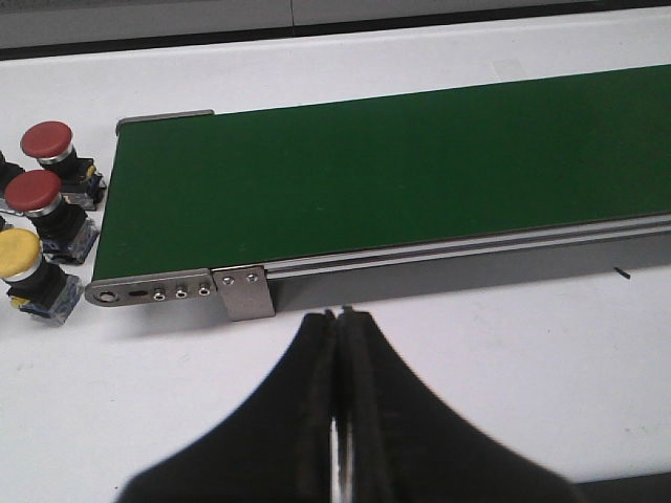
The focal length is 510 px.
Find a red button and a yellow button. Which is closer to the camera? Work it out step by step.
Red button: at (47, 138), depth ≈ 40.3 cm
Yellow button: at (19, 245), depth ≈ 34.3 cm
Depths: 34.3 < 40.3
Answer: yellow button
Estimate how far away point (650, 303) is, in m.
0.388
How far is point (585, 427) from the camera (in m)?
0.337
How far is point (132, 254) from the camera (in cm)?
34.2
